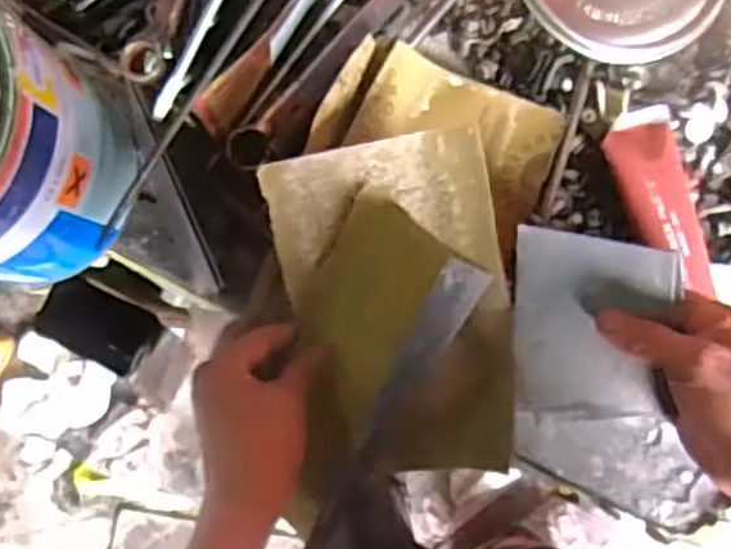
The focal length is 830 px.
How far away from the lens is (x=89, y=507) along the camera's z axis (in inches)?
52.16

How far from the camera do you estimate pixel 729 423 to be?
462mm

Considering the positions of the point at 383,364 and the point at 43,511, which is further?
the point at 43,511

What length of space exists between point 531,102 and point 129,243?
299 millimetres

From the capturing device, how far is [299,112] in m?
0.571

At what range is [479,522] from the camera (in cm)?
132.0

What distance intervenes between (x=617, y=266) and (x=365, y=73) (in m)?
0.204

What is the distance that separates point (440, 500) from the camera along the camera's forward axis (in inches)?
52.32

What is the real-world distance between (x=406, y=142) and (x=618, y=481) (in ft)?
0.858

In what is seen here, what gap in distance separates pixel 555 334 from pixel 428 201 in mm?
115

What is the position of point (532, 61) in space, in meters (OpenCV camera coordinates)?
(0.116, -0.150, 0.596)

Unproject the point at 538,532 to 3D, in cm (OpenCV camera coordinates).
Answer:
(25.9, 39.1, 130.3)

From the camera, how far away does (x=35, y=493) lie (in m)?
1.325

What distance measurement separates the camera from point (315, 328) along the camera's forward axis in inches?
21.37

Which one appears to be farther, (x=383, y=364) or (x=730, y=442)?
(x=383, y=364)

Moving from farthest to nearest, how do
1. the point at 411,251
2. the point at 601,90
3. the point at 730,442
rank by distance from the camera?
the point at 601,90, the point at 411,251, the point at 730,442

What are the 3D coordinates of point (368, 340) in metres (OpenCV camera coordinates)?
(0.001, 0.042, 0.539)

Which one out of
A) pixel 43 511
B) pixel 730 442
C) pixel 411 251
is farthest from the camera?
pixel 43 511

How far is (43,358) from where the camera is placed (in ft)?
4.374

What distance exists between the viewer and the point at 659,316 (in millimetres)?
508

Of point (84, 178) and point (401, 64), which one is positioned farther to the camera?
point (401, 64)

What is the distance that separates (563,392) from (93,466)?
996 mm

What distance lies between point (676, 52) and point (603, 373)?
0.757 feet
